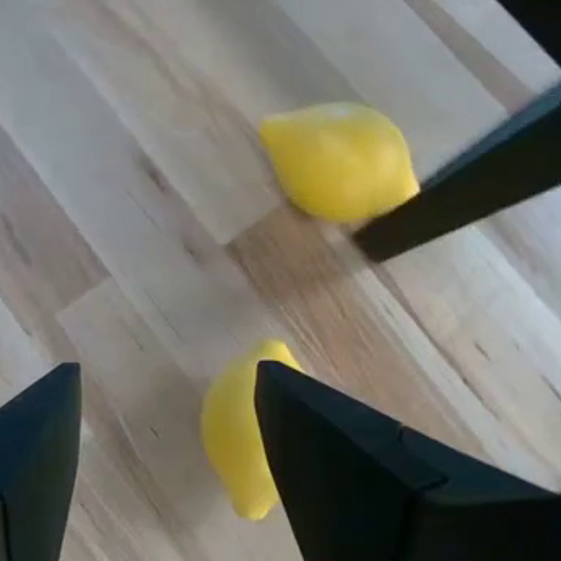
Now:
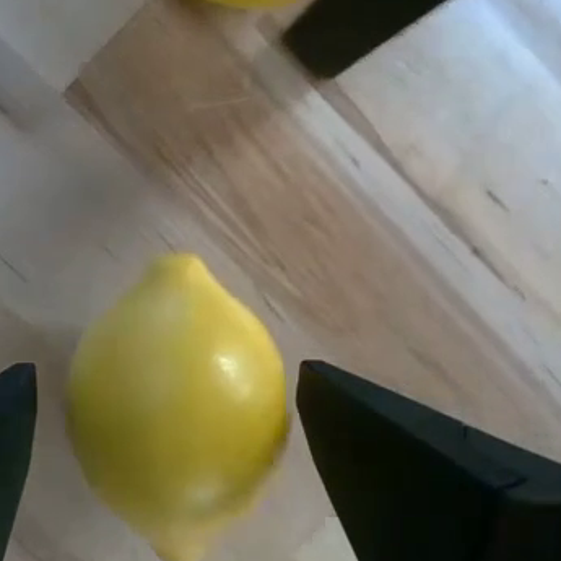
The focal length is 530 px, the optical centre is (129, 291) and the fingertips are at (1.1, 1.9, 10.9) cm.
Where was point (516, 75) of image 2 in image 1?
[501, 279]
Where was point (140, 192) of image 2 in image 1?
[256, 307]
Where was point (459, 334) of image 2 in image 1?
[448, 431]
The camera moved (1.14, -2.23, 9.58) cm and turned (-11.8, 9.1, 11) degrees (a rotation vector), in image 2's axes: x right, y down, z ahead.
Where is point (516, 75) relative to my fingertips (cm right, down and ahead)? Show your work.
In image 1: (501, 279)
Lens distortion: small
With the camera's turn undone = (501, 279) rotated by (11.8, -9.1, -11) degrees = (380, 114)
Disparity in x = 380 − 516 = -136 px
Pixels from centre = 380 − 129 = 251 px
Depth = (focal length × move right − pixels from centre × move ahead) ÷ disparity = (530 × 1.14 − 251 × 9.58) ÷ (-136) = (604.2 − 2404.58) ÷ (-136) = -1800.38 ÷ (-136) = 13.2 cm
Right of the camera ≈ 9.8 cm
Down from the camera ≈ -5.5 cm
From the fingertips = (right, down, depth) − fingertips = (9.8, -5.5, 13.2) − (1.1, 1.9, 10.9) = (8.7, -7.4, 2.3) cm
Between the fingers? no
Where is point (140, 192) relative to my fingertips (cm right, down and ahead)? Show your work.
In image 1: (256, 307)
Lens distortion: small
With the camera's turn undone = (256, 307) rotated by (11.8, -9.1, -11) degrees = (162, 182)
Disparity in x = 162 − 140 = 22 px
Pixels from centre = 162 − 129 = 33 px
Depth = (focal length × move right − pixels from centre × move ahead) ÷ disparity = (530 × 1.14 − 33 × 9.58) ÷ 22 = (604.2 − 316.14) ÷ 22 = 288.06 ÷ 22 = 13.1 cm
Right of the camera = (x − centre x) × depth ÷ focal length = (140 − 129) × 13.1 ÷ 530 = 0.3 cm
Down from the camera = (y − centre y) × depth ÷ focal length = (192 − 291) × 13.1 ÷ 530 = -2.4 cm
From the fingertips = (right, down, depth) − fingertips = (0.3, -2.4, 13.1) − (1.1, 1.9, 10.9) = (-0.8, -4.3, 2.2) cm
Between the fingers? no
